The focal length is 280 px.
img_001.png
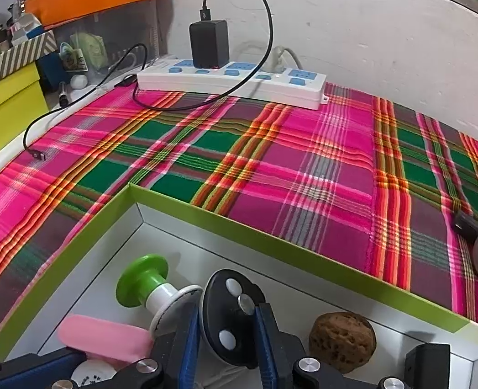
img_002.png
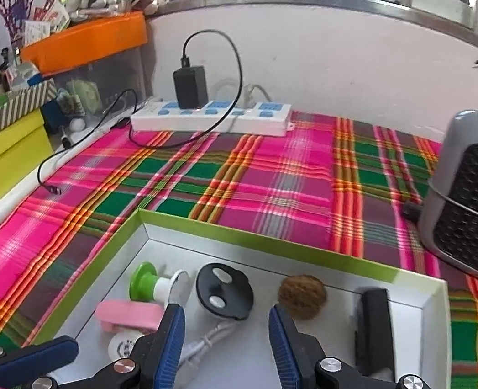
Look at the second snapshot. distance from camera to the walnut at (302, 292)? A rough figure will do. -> 160 mm
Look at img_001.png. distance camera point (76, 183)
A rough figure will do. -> 220 mm
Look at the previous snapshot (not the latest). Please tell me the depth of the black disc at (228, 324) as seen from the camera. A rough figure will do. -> 110 mm
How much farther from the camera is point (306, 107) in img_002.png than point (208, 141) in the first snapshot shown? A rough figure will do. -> 250 mm
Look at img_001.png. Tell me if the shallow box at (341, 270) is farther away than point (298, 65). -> no
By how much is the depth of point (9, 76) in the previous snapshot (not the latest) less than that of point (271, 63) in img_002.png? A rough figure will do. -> 213 mm
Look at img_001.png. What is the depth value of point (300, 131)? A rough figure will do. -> 269 mm
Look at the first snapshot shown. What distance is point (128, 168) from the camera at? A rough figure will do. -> 230 mm
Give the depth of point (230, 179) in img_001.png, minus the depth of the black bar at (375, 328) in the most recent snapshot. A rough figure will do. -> 79 mm
